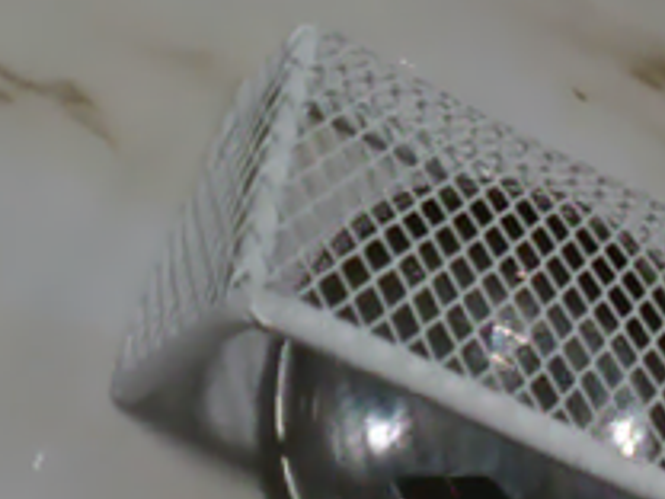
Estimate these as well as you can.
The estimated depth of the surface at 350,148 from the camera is 24.6 cm.
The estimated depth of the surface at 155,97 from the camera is 23.8 cm.
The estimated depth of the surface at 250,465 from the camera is 22.6 cm.
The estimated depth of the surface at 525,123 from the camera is 26.6 cm.
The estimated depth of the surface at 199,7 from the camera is 24.7 cm.
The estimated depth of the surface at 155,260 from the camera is 23.1 cm.
